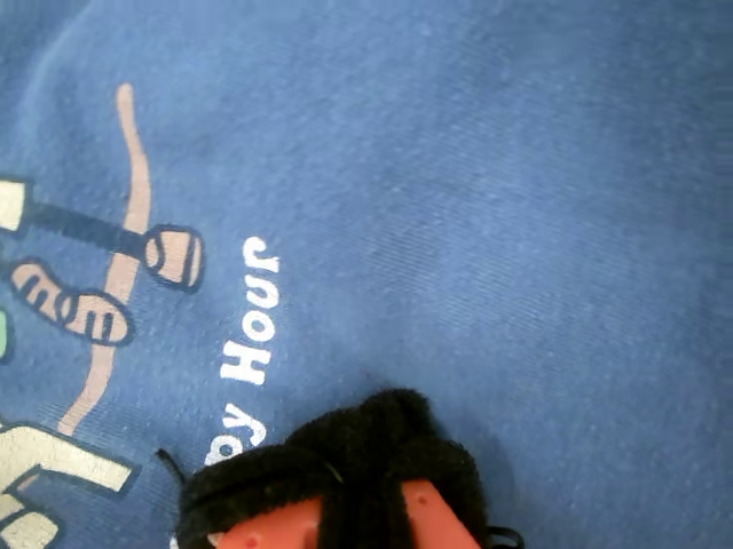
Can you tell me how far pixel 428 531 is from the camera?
0.071m

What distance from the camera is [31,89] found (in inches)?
4.58

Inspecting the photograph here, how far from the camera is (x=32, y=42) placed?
114 mm

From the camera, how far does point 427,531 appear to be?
7.1 centimetres

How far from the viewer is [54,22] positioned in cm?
11.2

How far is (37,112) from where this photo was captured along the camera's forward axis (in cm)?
11.7
